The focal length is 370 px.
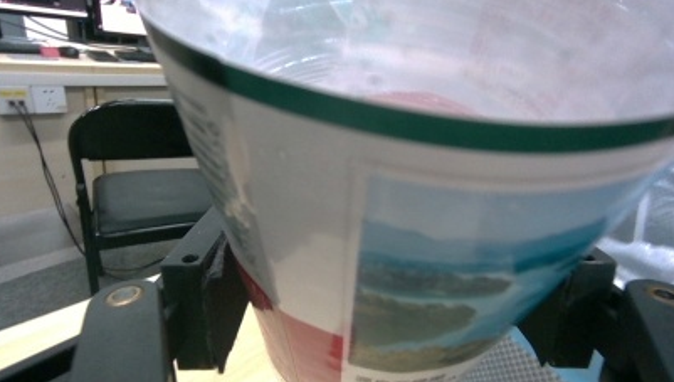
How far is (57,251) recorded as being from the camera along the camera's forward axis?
1.451 metres

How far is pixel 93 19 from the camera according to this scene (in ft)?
4.799

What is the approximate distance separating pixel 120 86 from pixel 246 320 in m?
1.264

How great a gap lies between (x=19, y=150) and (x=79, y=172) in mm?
485

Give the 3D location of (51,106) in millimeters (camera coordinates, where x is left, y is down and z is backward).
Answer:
(936, -275, -1181)

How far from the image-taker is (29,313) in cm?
119.0

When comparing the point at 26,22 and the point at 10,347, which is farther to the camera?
the point at 26,22

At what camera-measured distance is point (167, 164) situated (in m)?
1.592

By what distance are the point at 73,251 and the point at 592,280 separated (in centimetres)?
181.4

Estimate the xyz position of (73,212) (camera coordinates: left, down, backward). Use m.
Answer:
(0.996, 0.083, -1.358)

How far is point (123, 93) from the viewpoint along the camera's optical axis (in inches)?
53.37

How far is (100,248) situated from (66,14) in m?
1.047

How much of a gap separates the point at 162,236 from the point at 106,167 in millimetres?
548

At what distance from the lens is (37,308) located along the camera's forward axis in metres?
1.212

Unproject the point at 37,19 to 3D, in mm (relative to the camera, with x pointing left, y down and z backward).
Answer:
(1182, -677, -1431)

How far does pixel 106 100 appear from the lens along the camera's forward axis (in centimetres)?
131.5

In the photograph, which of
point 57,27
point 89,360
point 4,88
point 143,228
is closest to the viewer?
point 89,360

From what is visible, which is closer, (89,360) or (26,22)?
(89,360)

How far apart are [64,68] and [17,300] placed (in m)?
0.807

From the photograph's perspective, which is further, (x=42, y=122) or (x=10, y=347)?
(x=42, y=122)

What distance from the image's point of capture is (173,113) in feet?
2.899

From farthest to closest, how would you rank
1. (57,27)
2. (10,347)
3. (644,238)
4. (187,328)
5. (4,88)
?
(57,27)
(4,88)
(10,347)
(644,238)
(187,328)

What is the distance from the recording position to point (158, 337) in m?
0.056
